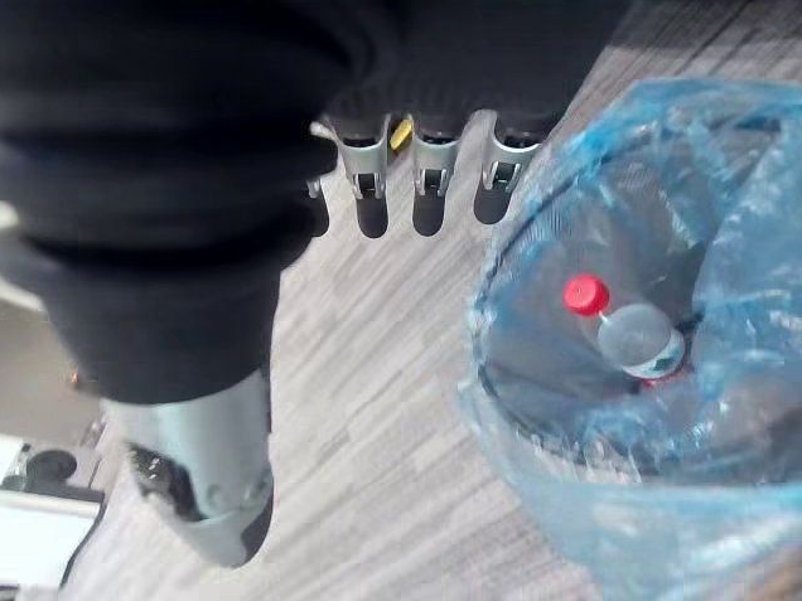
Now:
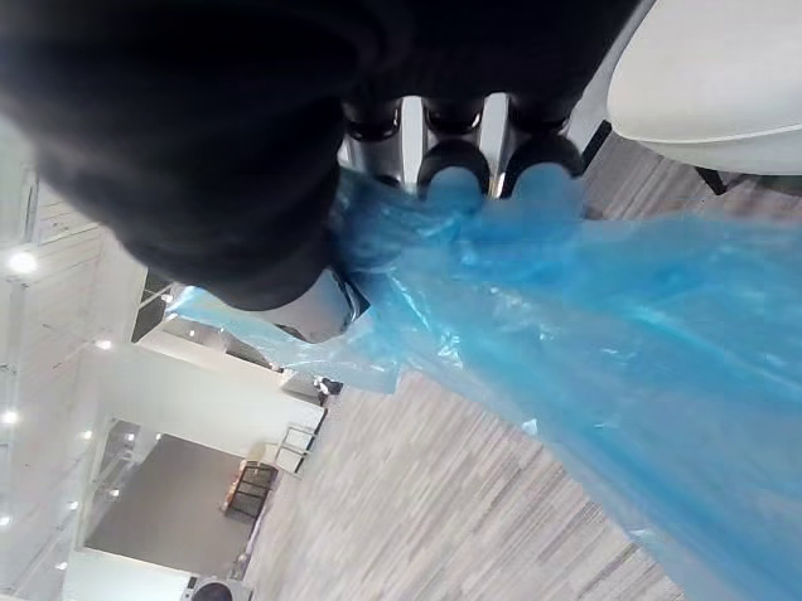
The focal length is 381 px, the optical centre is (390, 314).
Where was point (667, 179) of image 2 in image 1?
hidden
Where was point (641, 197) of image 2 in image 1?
hidden
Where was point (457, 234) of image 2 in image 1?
out of view
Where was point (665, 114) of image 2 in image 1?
out of view
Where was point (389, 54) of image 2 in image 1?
on the gripper
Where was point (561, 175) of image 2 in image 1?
moved
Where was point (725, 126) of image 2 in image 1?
out of view
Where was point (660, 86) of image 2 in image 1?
out of view
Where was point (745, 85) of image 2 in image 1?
out of view
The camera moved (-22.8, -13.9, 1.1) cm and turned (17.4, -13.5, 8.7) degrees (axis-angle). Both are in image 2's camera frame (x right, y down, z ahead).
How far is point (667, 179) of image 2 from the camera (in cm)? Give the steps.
In image 1: hidden, so can't triangulate
Depth by eye ≈ 101.7 cm
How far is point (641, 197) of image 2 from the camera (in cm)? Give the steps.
In image 1: hidden, so can't triangulate
Depth by eye ≈ 109.2 cm
